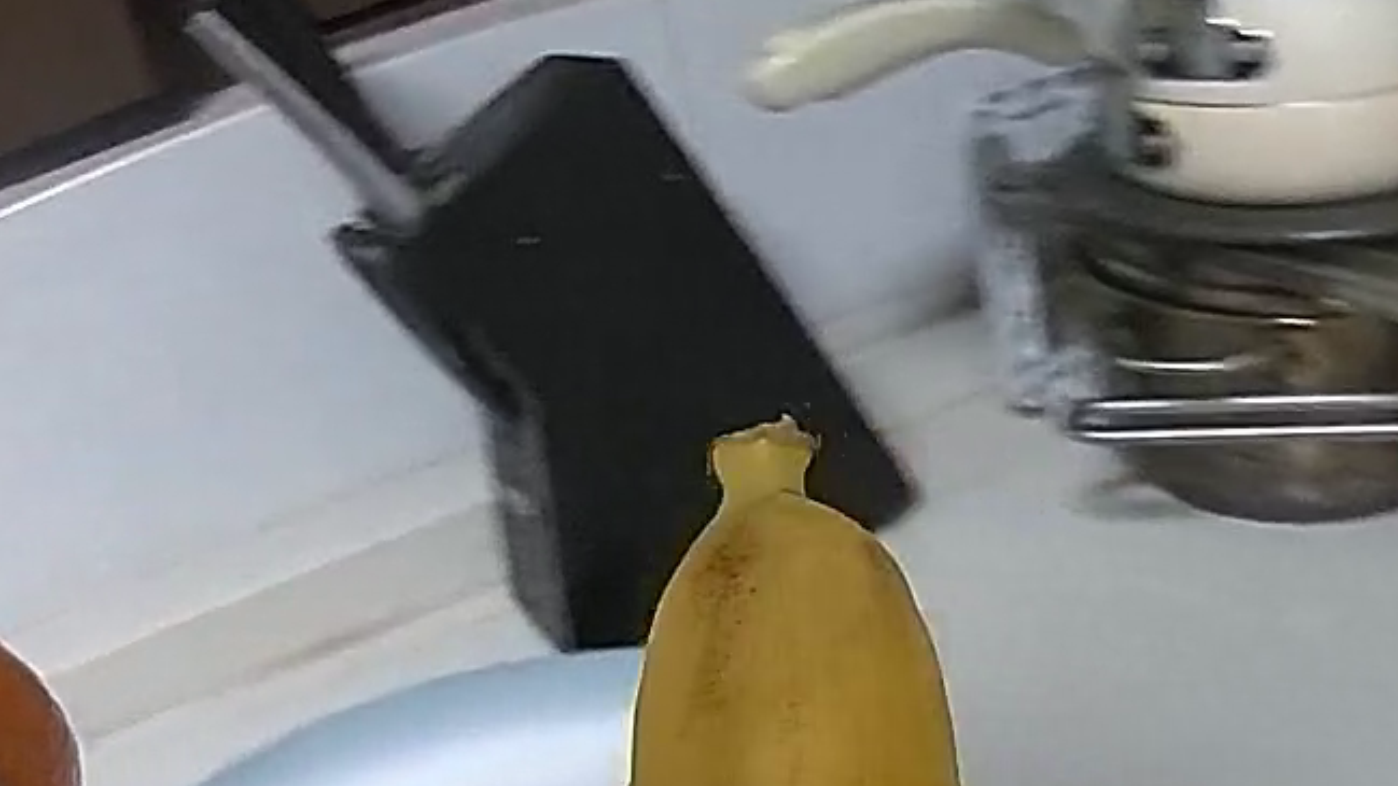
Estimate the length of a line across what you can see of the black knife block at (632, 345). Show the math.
Actual size ≈ 12.8 cm
Opposite edges: (488, 443), (759, 259)
Size in pixels = sqrt((759 - 488)^2 + (443 - 259)^2) = 328 px
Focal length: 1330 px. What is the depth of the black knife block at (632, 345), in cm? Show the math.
Depth = focal length * actual size / size in pixels = 1330 * 12.8 / 328 = 51.9 cm
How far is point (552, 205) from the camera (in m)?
0.465
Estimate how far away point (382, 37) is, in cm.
54.8
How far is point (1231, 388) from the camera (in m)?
0.491
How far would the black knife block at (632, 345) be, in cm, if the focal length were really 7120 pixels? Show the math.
Depth = focal length * actual size / size in pixels = 7120 * 12.8 / 328 = 277.9 cm
